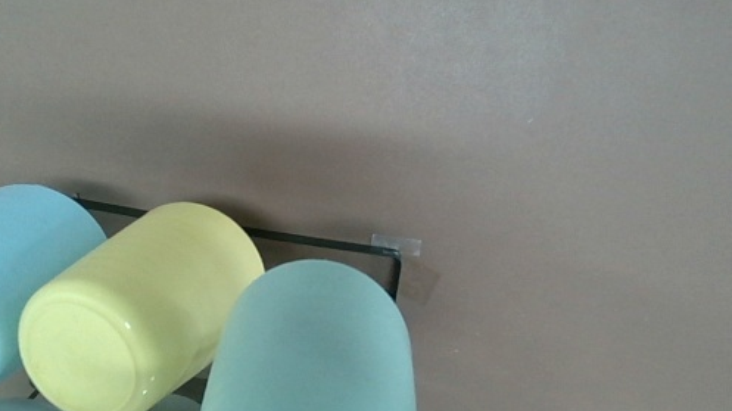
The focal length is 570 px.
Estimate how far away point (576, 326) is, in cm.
35.9
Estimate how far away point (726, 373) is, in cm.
36.4
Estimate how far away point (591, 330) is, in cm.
35.9
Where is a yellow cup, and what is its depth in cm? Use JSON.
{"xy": [125, 324], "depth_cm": 19.3}
